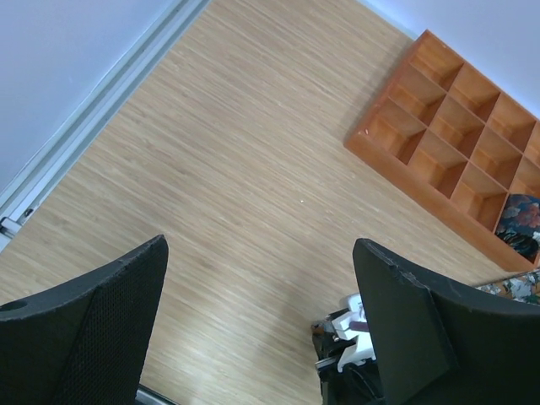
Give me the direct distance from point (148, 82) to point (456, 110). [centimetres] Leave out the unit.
49.4

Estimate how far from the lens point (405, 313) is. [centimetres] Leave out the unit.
9.8

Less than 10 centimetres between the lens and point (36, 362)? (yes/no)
yes

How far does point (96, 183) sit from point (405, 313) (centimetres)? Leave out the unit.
41.6

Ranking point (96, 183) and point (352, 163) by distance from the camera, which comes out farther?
point (352, 163)

